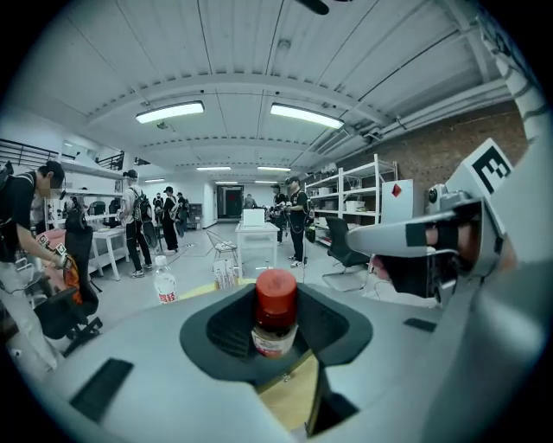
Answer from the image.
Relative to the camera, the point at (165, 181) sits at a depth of 449 cm.
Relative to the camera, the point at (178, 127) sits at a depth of 209 cm.
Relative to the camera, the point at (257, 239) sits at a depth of 203 cm.
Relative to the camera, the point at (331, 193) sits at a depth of 308 cm.
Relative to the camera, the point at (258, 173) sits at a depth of 493 cm.
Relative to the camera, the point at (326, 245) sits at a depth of 367 cm.
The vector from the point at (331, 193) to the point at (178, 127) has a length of 390 cm.
